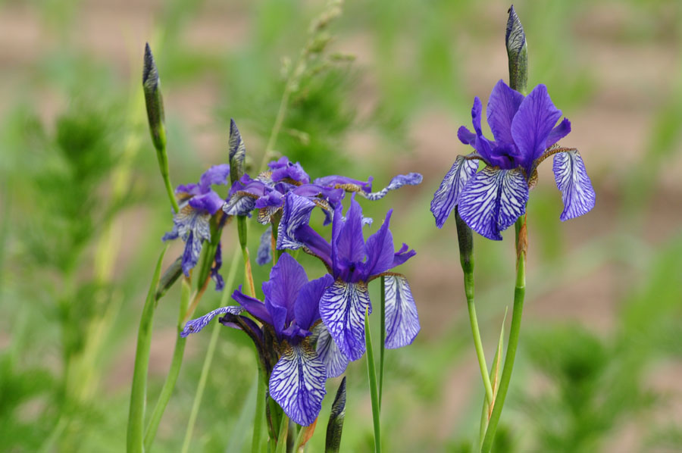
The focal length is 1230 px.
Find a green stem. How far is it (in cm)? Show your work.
Position in the image: (170, 372)
Edge pixels: (148, 449), (187, 279)
Span in the image = sqrt((187 - 148)^2 + (449 - 279)^2) = 174 px
Physical span: about 7.5 cm
Depth = focal length * physical span / span in the image = 1230 * 7.5 / 174 = 53.0 cm
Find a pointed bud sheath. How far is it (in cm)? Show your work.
Position in the image: (153, 101)
Edge pixels: (147, 43), (161, 157)
Span in the image = sqrt((161 - 147)^2 + (157 - 43)^2) = 115 px
Physical span: about 5.1 cm
Depth = focal length * physical span / span in the image = 1230 * 5.1 / 115 = 54.5 cm
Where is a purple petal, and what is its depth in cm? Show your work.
Position in the image: (298, 383)
Edge pixels: (296, 345), (302, 425)
Span in the image = sqrt((302 - 296)^2 + (425 - 345)^2) = 80 px
Physical span: about 3.1 cm
Depth = focal length * physical span / span in the image = 1230 * 3.1 / 80 = 47.7 cm
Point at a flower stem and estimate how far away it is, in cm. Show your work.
Position in the image: (382, 338)
Edge pixels: (380, 408), (383, 276)
Span in the image = sqrt((383 - 380)^2 + (408 - 276)^2) = 132 px
Physical span: about 5.4 cm
Depth = focal length * physical span / span in the image = 1230 * 5.4 / 132 = 50.3 cm
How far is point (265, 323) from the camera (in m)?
0.509
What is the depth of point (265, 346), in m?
0.510
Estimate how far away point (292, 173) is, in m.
0.528
